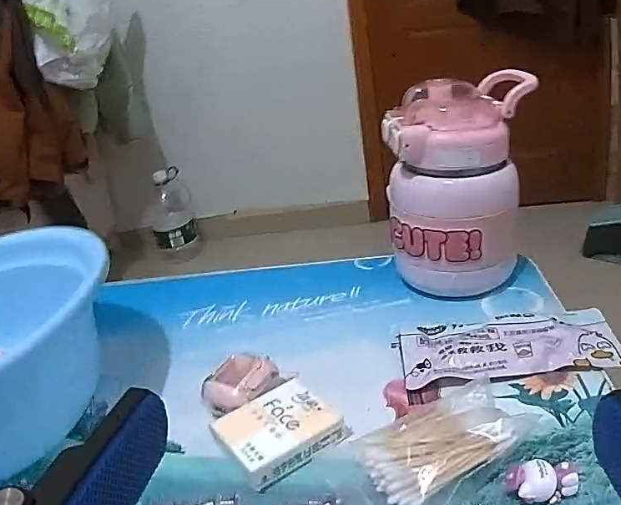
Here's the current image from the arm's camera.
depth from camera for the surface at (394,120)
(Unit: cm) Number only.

37.6

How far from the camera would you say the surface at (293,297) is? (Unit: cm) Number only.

43.7

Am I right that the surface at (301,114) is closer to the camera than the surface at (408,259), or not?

nope

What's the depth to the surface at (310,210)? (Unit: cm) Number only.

185.9

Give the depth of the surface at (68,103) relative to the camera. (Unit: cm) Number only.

126.6

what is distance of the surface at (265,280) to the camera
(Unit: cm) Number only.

47.3

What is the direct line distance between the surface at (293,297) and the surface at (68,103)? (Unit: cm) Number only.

115.2

